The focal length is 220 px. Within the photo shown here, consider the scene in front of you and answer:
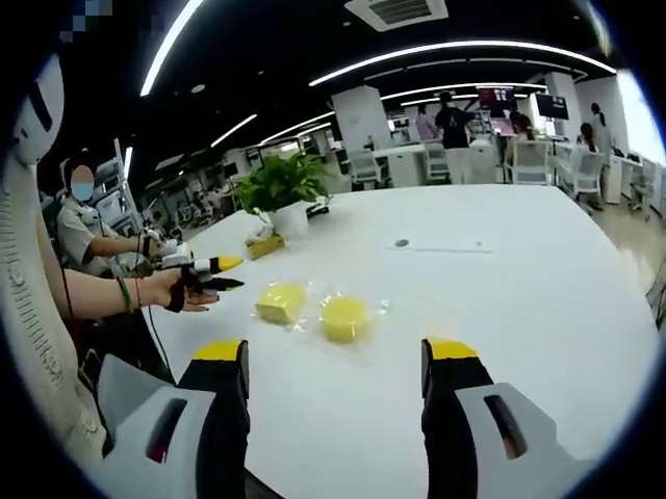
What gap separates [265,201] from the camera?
0.763m

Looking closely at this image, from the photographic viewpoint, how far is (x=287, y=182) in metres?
0.745

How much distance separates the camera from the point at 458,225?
1.890 ft

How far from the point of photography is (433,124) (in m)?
3.877

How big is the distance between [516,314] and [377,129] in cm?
548.8

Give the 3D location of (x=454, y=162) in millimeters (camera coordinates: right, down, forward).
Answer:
(1522, -1055, 2358)

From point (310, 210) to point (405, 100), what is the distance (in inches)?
214.63

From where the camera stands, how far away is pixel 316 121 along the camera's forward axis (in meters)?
4.893

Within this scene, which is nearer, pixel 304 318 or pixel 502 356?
pixel 502 356

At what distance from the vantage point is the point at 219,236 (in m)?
1.254

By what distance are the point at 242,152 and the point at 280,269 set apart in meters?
5.506

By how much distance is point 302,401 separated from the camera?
25.2 centimetres

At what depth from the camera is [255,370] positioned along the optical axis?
319 mm

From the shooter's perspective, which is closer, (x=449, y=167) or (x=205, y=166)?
(x=449, y=167)

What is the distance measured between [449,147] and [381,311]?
8.885 feet

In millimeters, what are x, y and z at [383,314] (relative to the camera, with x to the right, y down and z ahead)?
(87, 123, 372)

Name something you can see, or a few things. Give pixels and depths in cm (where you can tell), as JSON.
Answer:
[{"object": "seated person", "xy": [87, 234]}, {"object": "small round port", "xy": [401, 244], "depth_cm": 57.2}, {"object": "white table", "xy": [520, 269], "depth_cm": 33.3}, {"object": "square block", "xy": [280, 303], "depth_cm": 41.9}, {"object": "round block", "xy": [343, 316], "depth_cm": 34.4}]

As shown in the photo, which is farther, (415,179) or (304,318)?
(415,179)
